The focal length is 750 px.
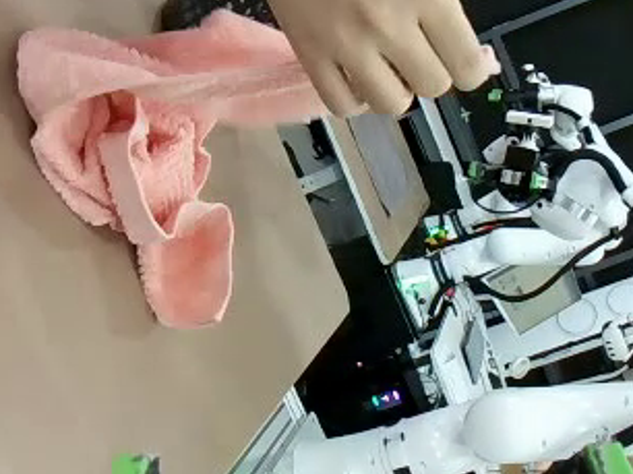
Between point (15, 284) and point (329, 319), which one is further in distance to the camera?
point (329, 319)

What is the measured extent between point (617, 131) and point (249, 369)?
14.355ft

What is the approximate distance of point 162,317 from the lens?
2.329ft

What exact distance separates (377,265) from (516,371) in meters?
1.289

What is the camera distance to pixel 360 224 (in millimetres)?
2239

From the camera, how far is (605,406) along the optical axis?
3.230ft

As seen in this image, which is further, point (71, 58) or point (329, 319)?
point (329, 319)

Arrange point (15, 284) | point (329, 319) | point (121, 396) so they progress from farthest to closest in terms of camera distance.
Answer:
point (329, 319) > point (121, 396) > point (15, 284)

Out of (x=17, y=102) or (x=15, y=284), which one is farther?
(x=17, y=102)

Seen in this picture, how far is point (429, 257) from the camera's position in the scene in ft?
7.298

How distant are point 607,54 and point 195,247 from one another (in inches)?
175.82

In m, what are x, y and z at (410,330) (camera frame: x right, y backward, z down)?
(0.265, -2.103, 0.263)

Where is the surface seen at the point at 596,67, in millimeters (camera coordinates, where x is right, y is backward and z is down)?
(1806, -4566, -1117)

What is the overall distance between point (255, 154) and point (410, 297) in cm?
114.5

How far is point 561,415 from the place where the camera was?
994 millimetres

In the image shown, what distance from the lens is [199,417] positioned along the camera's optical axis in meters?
0.716

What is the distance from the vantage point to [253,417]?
0.818 meters

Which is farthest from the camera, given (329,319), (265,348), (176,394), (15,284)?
(329,319)

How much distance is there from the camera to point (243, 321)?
0.884 meters

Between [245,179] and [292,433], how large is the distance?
43.8 cm

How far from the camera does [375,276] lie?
2.109 metres

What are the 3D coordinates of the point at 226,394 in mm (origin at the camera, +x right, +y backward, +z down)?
(-97, -781, 166)

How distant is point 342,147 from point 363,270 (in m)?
0.350
